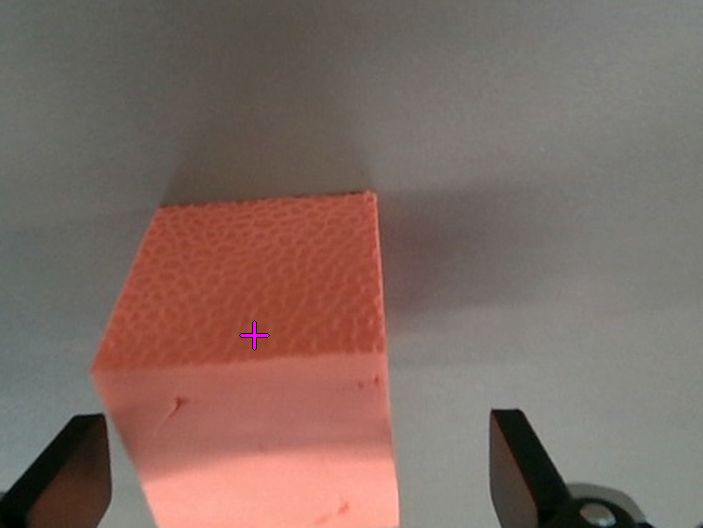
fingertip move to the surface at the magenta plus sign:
Left 0.3 in / up 1.3 in / back 1.1 in
